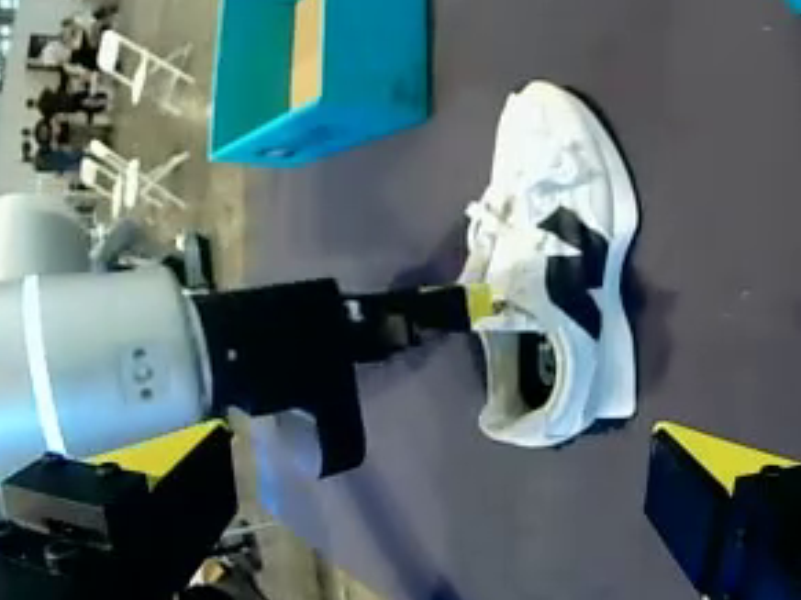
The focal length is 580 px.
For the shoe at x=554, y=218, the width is 4.8in.
